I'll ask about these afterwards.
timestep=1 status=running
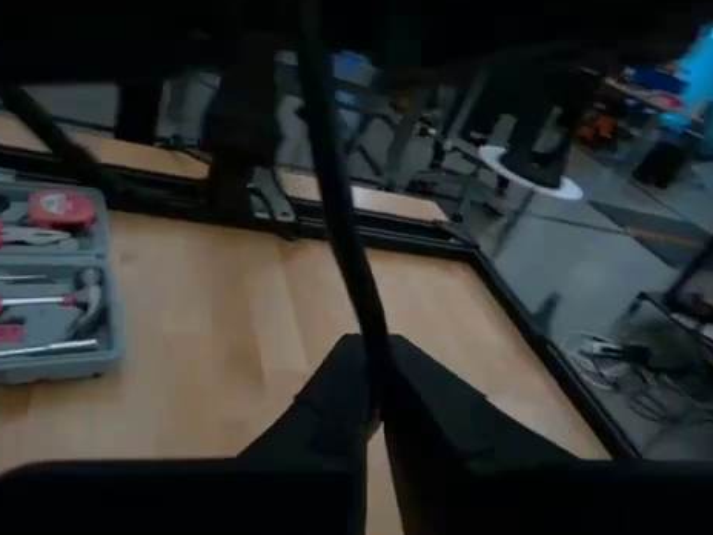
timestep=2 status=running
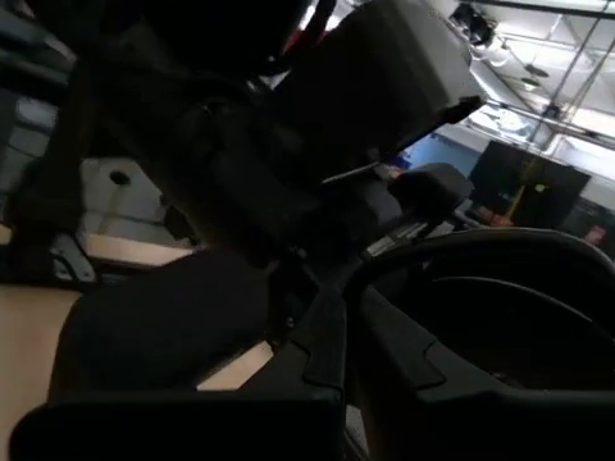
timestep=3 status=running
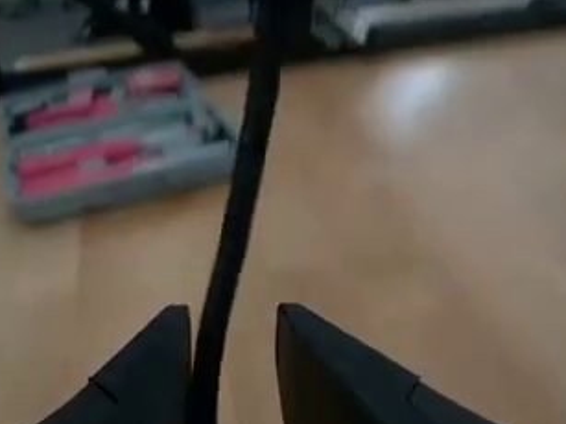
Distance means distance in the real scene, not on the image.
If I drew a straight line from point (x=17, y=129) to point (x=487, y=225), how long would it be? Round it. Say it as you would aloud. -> forty-three centimetres
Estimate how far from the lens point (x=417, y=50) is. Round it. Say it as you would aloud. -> seventy-four centimetres
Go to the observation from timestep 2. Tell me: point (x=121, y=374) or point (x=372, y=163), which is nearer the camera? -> point (x=121, y=374)
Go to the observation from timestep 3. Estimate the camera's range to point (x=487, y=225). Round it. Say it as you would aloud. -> forty-three centimetres
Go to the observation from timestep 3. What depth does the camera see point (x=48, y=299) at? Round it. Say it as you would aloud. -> thirty-seven centimetres
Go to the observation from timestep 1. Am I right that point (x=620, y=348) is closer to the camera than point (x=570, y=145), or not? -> no
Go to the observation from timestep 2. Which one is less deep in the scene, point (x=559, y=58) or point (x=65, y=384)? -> point (x=65, y=384)
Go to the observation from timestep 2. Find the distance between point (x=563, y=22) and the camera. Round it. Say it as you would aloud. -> three hundred ninety-four centimetres
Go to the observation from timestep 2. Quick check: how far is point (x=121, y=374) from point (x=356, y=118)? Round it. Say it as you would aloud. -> nine centimetres
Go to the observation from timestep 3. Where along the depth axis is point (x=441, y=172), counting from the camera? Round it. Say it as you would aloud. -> fifty centimetres
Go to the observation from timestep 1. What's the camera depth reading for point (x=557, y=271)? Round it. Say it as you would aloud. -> two hundred ninety-four centimetres
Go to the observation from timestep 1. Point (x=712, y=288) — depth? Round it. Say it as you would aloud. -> three hundred six centimetres
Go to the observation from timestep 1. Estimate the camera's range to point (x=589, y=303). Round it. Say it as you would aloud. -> two hundred seventy-four centimetres
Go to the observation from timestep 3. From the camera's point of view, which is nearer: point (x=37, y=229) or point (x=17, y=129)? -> point (x=37, y=229)
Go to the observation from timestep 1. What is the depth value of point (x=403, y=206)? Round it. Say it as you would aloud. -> eighty-three centimetres
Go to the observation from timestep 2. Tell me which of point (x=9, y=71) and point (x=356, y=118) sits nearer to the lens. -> point (x=356, y=118)
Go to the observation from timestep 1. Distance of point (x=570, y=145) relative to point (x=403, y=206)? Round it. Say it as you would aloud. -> one hundred thirty centimetres
